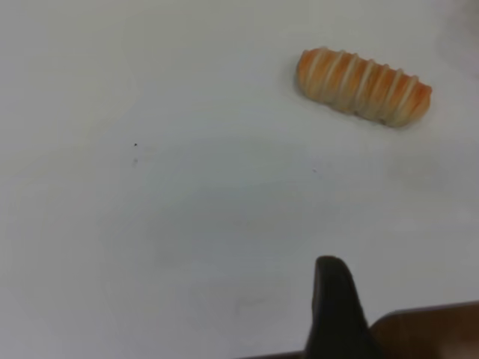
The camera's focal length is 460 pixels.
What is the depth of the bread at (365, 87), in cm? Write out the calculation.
True span ≈ 13.4 cm
Opposite edges: (297, 65), (427, 108)
Span in pixels = √((427 − 297)² + (108 − 65)²) = 137 px
Depth = focal length × true span / span in pixels = 460 × 13.4 / 137 = 45.0 cm
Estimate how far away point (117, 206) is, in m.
0.429
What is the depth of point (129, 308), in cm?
37.9
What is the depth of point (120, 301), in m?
0.382
